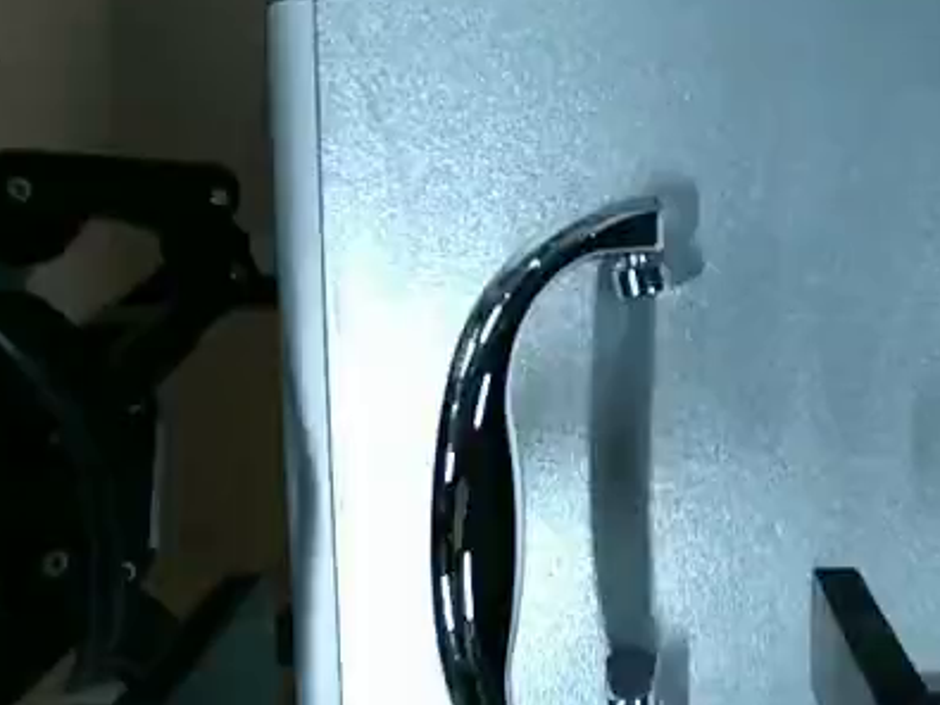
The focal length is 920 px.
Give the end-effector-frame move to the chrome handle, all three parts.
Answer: 1.2 centimeters left, then 0.2 centimeters up, then 0.4 centimeters forward
